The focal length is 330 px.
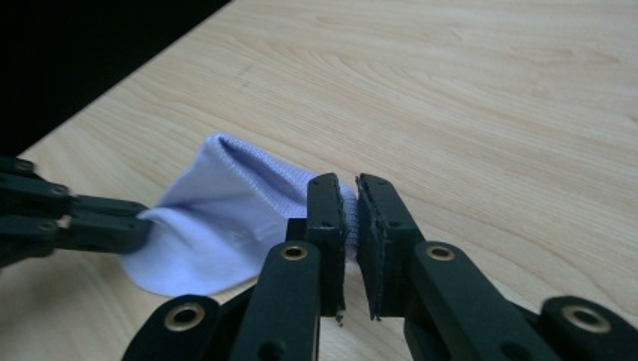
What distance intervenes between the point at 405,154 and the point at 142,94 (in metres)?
0.283

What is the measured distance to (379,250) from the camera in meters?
0.083

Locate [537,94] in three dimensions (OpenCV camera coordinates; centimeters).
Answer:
(13.6, -5.4, 20.2)

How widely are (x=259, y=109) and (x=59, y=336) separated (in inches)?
7.69

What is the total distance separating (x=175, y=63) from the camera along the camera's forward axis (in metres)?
0.362

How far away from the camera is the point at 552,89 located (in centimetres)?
20.1

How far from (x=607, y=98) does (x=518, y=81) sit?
4.7 cm

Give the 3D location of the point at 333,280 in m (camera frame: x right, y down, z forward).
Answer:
(0.004, 0.025, 0.080)

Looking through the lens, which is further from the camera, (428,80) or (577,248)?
(428,80)

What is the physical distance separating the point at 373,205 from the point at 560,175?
130 millimetres

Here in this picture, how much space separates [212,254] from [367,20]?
0.256 m

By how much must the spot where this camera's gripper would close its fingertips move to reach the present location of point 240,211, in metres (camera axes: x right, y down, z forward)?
(-0.053, 0.011, 0.071)

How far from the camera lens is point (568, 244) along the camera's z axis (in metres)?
0.145

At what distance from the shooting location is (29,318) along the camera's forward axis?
197 mm

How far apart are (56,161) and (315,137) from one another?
9.87 inches

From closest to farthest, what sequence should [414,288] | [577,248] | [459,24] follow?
[414,288] → [577,248] → [459,24]

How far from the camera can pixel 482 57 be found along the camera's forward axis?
9.30 inches

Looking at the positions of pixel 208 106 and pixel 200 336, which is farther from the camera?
pixel 208 106

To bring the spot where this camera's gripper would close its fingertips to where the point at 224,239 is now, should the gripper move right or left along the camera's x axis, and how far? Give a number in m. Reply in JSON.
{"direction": "left", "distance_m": 0.061}

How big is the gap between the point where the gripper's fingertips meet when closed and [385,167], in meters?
0.092

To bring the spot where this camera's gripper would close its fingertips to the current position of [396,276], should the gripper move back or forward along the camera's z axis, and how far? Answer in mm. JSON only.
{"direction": "back", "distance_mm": 30}

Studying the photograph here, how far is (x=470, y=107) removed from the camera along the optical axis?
20.9cm

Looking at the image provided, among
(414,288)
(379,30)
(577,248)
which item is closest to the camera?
(414,288)

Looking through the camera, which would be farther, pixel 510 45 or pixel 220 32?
pixel 220 32

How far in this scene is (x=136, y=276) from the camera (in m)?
0.189

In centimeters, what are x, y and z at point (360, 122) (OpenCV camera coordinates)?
(2.9, -4.0, 22.7)

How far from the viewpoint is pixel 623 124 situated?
174mm
